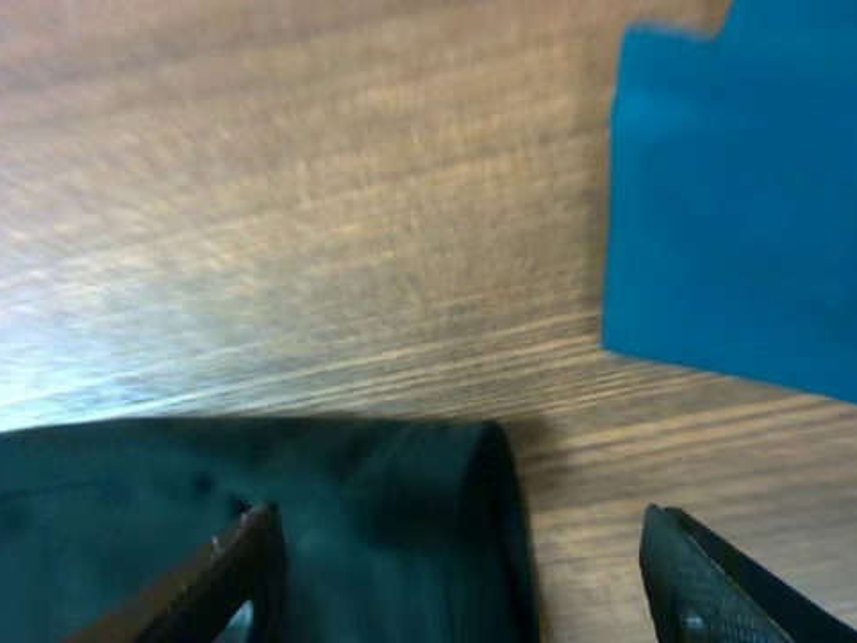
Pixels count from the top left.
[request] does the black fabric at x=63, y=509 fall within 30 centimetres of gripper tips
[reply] Yes.
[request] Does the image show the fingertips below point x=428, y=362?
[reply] Yes.
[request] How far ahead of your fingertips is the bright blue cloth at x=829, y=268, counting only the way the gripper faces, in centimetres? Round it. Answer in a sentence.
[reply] For the fingertips to be even with the bright blue cloth at x=829, y=268, the arm must advance 5 centimetres.
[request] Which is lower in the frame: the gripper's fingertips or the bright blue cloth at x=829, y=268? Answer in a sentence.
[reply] The gripper's fingertips are lower in the frame.
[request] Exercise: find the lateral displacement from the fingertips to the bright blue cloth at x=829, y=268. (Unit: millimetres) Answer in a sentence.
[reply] The left/right gap between the gripper fingers and the bright blue cloth at x=829, y=268 measures 76 millimetres to the right.
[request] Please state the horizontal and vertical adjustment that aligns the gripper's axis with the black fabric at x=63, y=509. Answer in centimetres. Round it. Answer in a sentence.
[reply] The sideways and vertical offset from the gripper's axis to the black fabric at x=63, y=509 is 10 centimetres to the left and 3 centimetres down.
